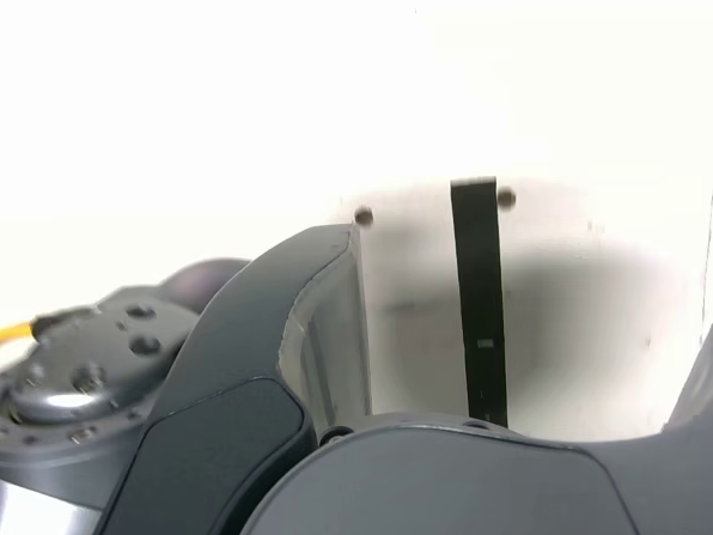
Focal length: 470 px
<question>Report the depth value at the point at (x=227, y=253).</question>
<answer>231 mm</answer>
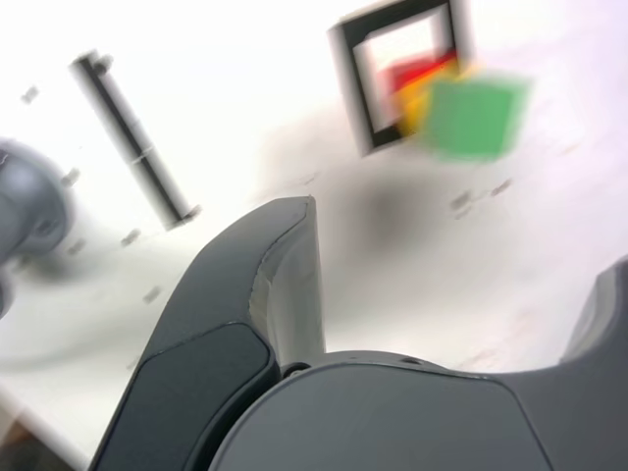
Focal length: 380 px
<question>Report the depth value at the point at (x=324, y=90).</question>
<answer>307 mm</answer>
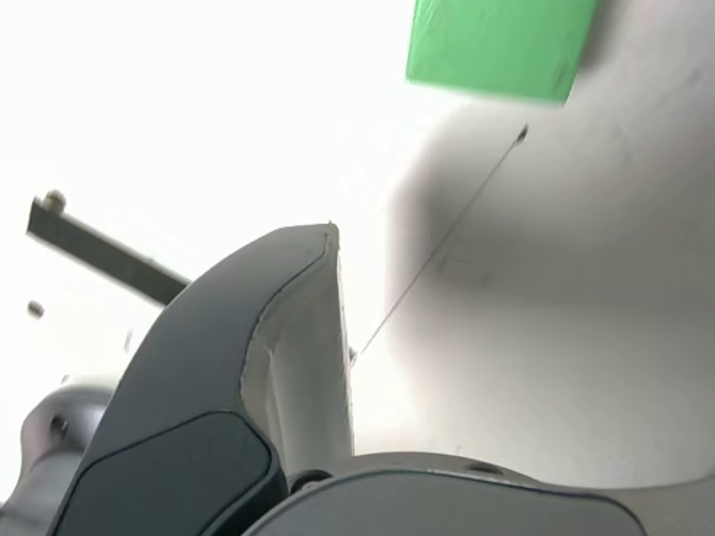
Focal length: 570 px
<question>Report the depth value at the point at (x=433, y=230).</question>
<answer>203 mm</answer>
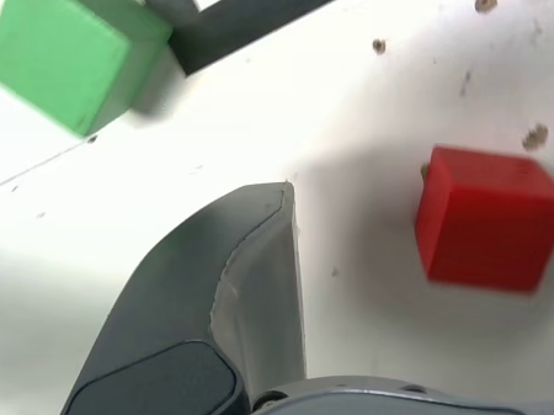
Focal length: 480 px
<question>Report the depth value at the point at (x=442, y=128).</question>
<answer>190 mm</answer>
